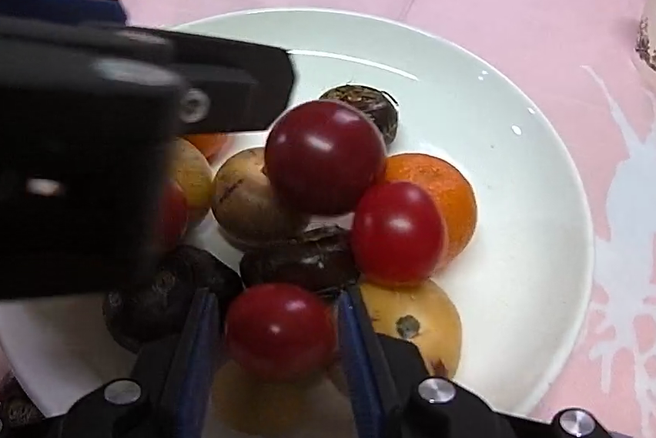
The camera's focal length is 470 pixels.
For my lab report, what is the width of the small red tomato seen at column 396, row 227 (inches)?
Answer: 1.1
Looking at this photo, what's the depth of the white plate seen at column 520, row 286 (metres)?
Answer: 0.167
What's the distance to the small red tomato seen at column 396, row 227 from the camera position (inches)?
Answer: 5.2
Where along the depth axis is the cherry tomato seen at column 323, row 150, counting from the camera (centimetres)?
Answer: 15.1
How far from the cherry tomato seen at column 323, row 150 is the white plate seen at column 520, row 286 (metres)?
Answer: 0.097
